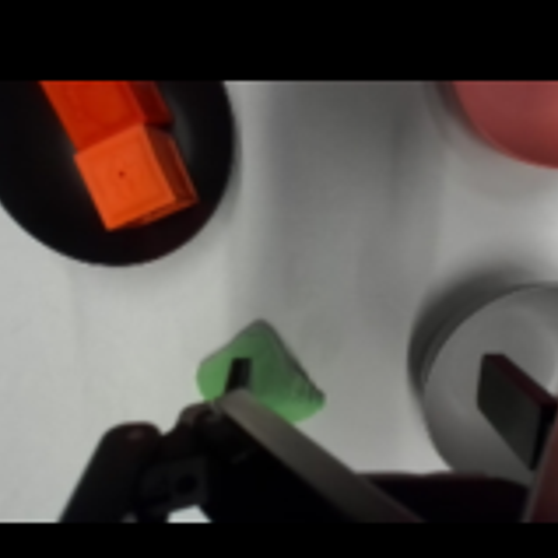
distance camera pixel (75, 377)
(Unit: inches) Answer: Around 15.1 inches.
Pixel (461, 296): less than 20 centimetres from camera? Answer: no
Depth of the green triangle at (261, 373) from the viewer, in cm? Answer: The green triangle at (261, 373) sits about 34.5 centimetres away.
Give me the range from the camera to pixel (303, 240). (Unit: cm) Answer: Estimated at 35.8 centimetres.
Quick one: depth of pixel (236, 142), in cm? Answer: It's 34.5 centimetres away.
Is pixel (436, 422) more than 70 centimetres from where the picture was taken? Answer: no
